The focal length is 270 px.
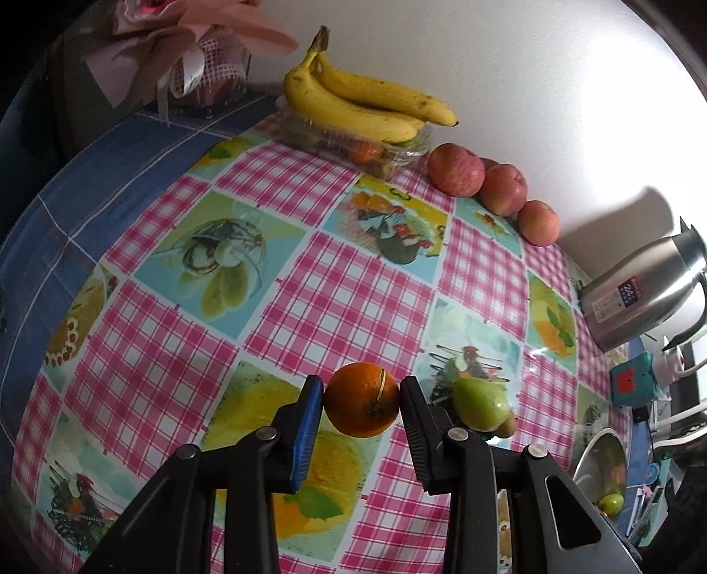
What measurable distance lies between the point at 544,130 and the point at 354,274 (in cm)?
36.0

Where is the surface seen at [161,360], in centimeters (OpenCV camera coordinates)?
(-14.0, 3.5, 15.4)

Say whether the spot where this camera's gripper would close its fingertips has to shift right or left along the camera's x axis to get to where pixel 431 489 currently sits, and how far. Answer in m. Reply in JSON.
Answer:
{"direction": "right", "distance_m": 0.020}

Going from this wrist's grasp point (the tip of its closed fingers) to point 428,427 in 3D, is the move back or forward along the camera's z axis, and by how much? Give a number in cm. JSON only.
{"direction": "back", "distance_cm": 5.2}

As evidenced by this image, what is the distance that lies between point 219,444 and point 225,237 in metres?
0.17

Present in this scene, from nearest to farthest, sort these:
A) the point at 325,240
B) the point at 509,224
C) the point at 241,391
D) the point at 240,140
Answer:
the point at 241,391, the point at 325,240, the point at 240,140, the point at 509,224

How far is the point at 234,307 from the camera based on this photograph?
0.616ft

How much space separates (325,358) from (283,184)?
0.18 metres

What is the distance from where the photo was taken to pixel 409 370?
209 millimetres

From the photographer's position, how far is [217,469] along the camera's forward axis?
0.198 ft

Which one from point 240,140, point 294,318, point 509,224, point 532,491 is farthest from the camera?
point 509,224

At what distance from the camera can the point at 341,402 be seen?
10.9 centimetres

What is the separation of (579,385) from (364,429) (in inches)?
13.27

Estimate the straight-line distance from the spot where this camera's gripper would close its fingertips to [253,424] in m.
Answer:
0.09

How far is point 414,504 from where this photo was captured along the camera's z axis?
16.3 cm

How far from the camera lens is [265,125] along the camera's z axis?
294 mm

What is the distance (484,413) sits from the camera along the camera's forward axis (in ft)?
0.58

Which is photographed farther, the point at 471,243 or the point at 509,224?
the point at 509,224

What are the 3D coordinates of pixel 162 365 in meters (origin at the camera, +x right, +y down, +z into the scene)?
(-0.139, 0.039, 0.153)

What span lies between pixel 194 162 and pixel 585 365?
571 millimetres

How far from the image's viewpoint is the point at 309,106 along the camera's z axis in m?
0.23

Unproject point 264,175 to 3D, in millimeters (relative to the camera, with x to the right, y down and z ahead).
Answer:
(-98, -143, 247)

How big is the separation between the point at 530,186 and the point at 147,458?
1.841 ft

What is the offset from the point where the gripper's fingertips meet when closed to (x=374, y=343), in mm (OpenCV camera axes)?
(12, -10, 78)

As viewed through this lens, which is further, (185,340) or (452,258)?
(452,258)

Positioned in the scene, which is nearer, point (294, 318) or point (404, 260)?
point (294, 318)

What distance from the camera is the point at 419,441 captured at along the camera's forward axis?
0.08 meters
